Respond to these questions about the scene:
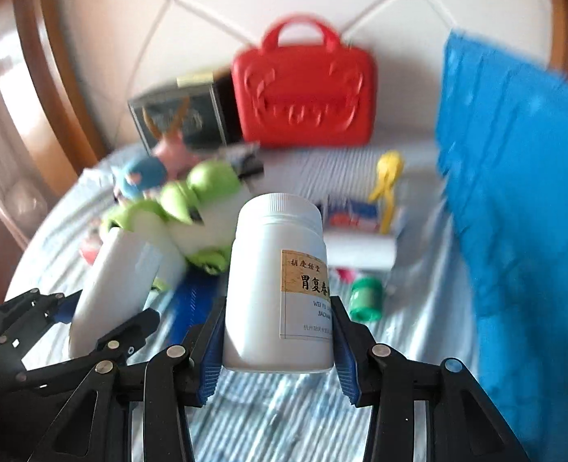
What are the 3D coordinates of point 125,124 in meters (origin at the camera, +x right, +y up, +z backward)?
(-0.546, 0.373, -0.687)

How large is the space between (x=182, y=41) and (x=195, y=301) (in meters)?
0.636

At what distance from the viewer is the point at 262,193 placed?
0.447 meters

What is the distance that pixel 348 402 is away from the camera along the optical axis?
21.6 cm

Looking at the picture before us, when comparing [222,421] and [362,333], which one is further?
[222,421]

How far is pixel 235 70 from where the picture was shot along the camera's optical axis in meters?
0.405

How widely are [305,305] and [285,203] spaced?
0.151 feet

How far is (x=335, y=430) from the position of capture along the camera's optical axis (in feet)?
0.645

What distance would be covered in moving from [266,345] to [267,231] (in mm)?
47

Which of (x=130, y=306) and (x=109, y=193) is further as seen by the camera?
(x=109, y=193)

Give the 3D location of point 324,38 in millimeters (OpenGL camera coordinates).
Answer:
(79, 364, -369)

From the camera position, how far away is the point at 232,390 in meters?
0.235

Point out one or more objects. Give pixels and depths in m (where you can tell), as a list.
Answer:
- white bottle (278, 285): 0.094 m
- striped cloth (284, 427): 0.204 m
- green jar (365, 299): 0.262 m
- blue bin (528, 203)

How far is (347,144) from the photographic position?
499 mm

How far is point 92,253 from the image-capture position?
337 mm

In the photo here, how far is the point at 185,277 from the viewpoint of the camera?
32.2 centimetres

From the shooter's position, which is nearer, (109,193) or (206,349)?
(206,349)

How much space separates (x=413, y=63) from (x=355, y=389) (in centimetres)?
67.2
